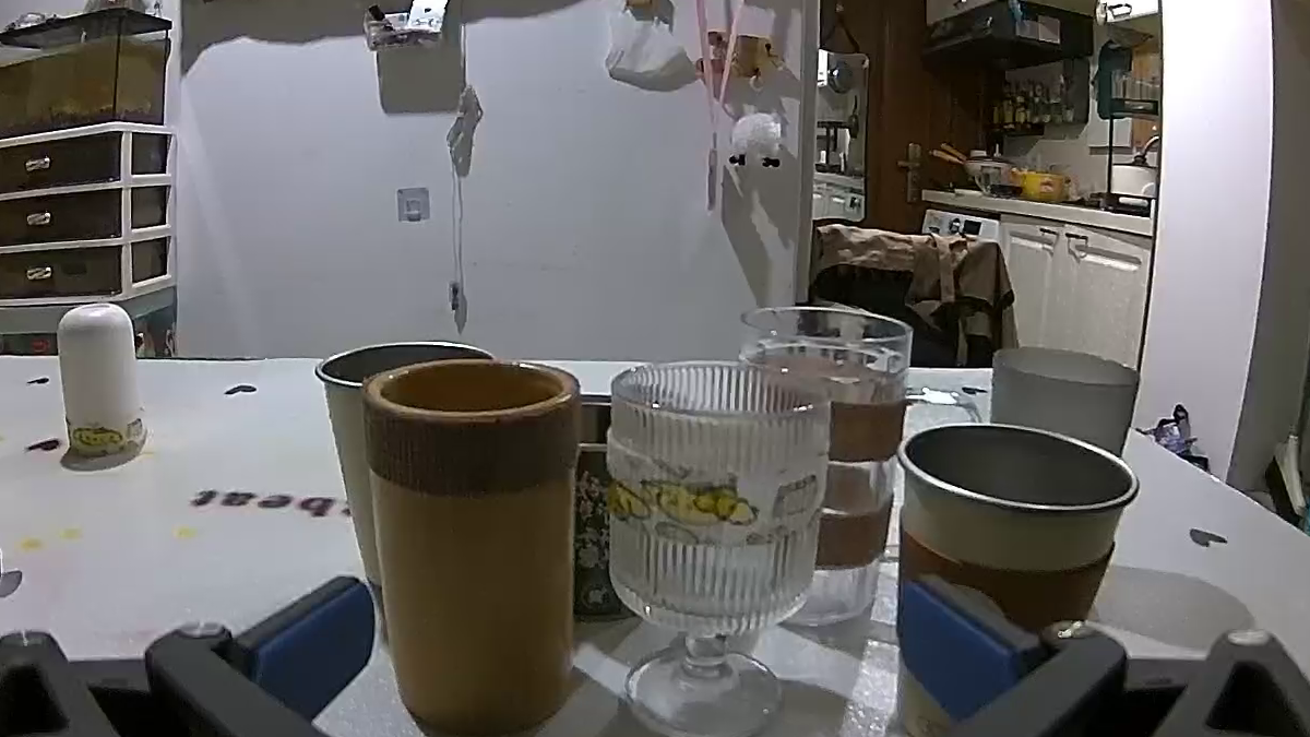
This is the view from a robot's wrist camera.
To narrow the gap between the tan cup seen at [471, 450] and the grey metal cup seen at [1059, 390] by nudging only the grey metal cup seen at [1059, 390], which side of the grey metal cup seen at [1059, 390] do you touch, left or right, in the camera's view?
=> right
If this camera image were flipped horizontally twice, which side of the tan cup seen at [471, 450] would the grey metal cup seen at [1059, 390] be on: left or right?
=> right
